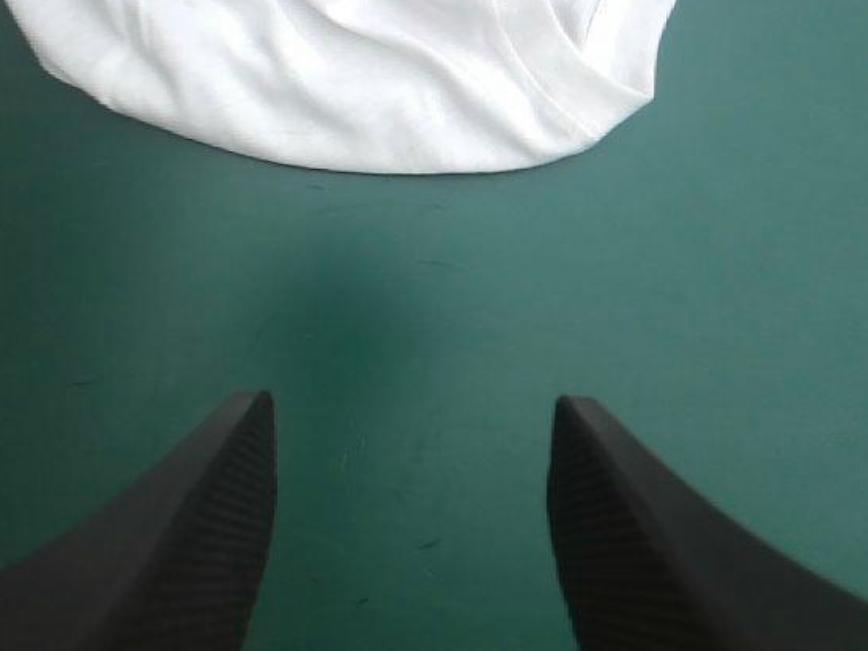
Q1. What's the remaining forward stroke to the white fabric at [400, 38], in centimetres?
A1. 19.0 centimetres.

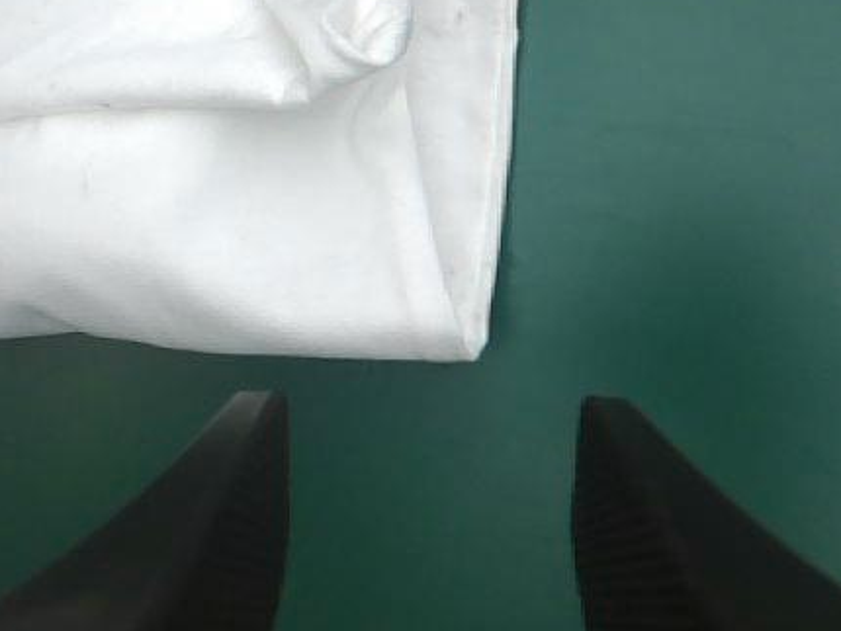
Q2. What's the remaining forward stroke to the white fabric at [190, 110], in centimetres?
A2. 15.0 centimetres.

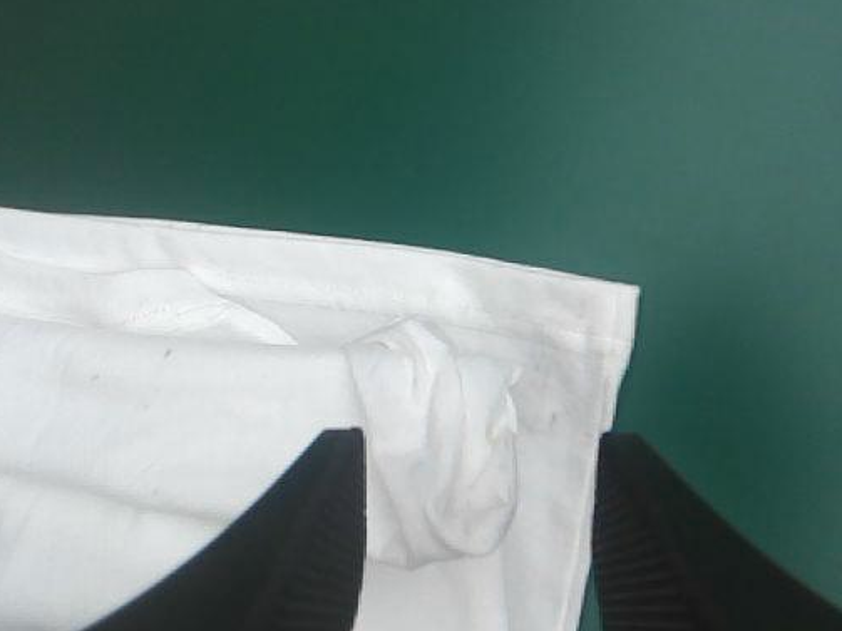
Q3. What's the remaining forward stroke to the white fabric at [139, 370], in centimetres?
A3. 11.5 centimetres.

